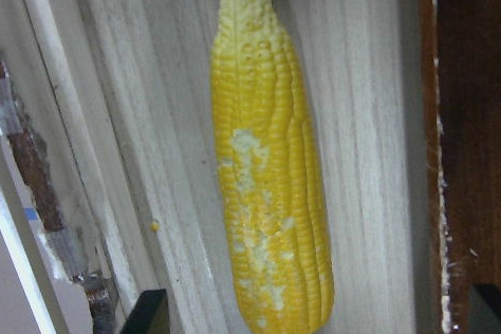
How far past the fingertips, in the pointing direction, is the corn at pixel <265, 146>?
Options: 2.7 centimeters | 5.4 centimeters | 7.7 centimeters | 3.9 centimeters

7.7 centimeters

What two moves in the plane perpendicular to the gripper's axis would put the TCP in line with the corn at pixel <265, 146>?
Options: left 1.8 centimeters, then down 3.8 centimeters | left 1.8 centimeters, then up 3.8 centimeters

left 1.8 centimeters, then up 3.8 centimeters

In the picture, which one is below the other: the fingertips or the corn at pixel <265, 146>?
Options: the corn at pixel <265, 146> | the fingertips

the fingertips

